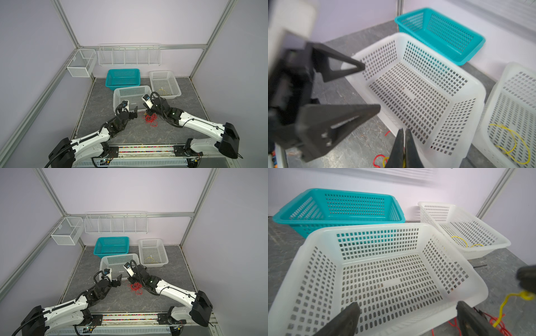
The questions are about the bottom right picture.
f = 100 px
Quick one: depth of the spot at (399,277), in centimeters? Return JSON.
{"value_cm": 30.6}

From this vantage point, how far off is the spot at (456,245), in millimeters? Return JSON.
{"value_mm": 286}

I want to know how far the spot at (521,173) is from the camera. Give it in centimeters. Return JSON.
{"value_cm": 48.6}

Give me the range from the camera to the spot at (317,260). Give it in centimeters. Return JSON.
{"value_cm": 22.3}

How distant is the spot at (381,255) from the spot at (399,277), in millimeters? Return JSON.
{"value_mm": 98}

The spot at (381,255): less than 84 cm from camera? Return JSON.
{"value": true}

